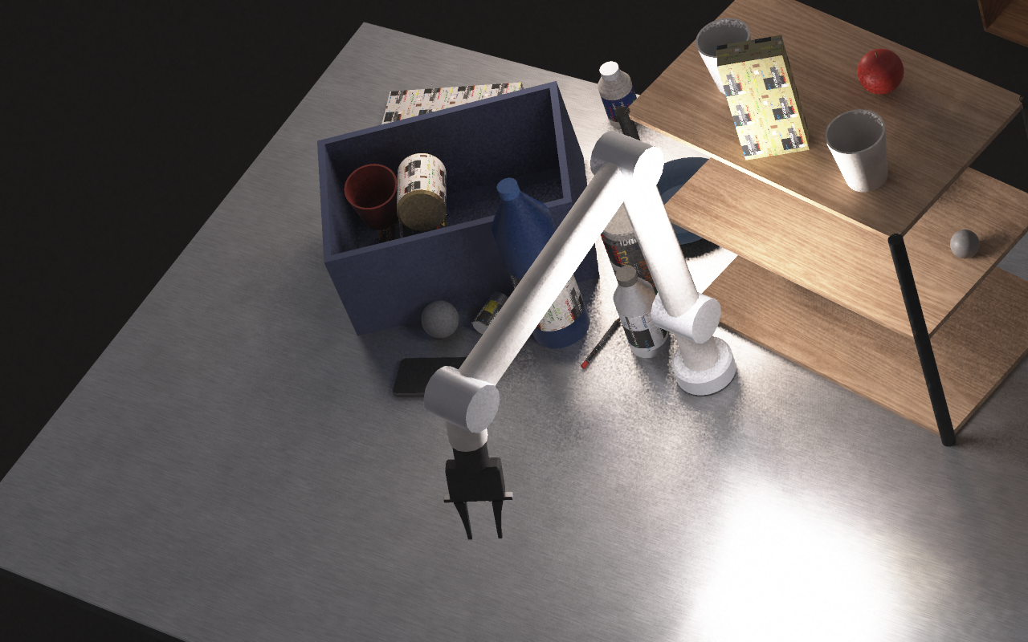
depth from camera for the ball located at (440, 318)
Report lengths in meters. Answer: roughly 4.98 m
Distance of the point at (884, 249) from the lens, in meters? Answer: roughly 4.61 m
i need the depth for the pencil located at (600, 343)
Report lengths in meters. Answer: roughly 4.92 m
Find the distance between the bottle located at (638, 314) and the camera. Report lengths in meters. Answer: roughly 4.81 m
